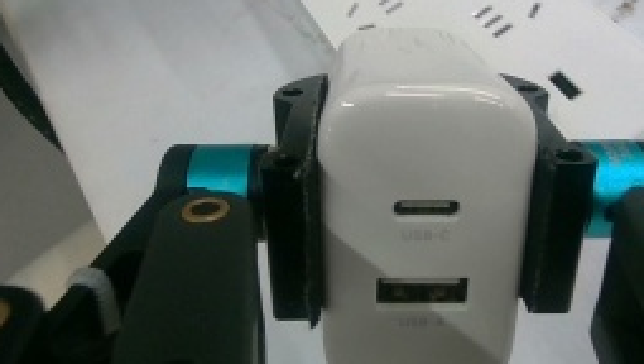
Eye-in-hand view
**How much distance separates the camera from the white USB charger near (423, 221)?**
around 8.6 centimeters

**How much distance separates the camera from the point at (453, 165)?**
around 8.2 centimeters

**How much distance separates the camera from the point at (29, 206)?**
around 142.8 centimeters

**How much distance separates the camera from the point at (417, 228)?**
around 8.7 centimeters

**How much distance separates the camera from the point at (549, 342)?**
around 17.7 centimeters

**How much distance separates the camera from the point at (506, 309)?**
around 9.2 centimeters

